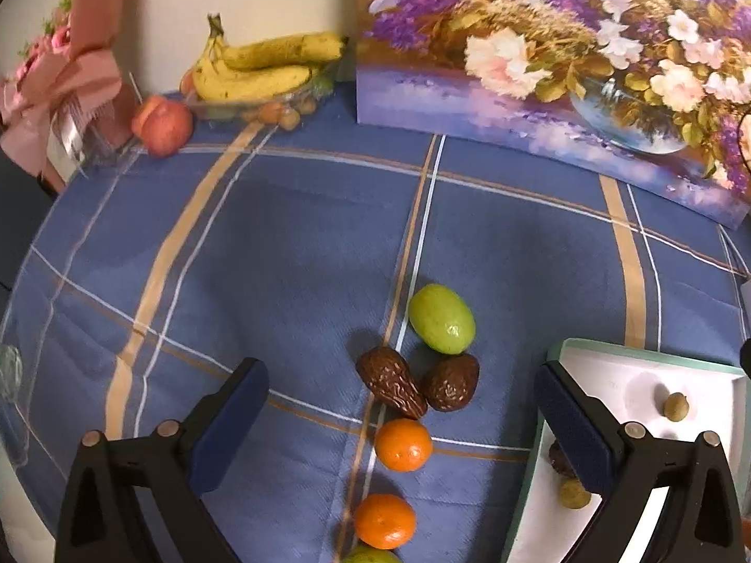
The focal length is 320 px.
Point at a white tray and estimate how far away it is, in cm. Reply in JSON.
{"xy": [634, 380], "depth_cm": 19.8}
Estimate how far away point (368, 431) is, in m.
0.191
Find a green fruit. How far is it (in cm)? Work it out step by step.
Position in the image: (440, 317)
Opposite edges: (417, 292), (467, 346)
Size in pixels = sqrt((467 - 417)**2 + (346 - 292)**2) = 74 px
Physical size ~ 4.8 cm
Depth = focal length * physical size / size in pixels = 320 * 4.8 / 74 = 20.8 cm
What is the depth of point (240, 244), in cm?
25.5
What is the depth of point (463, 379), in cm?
18.5
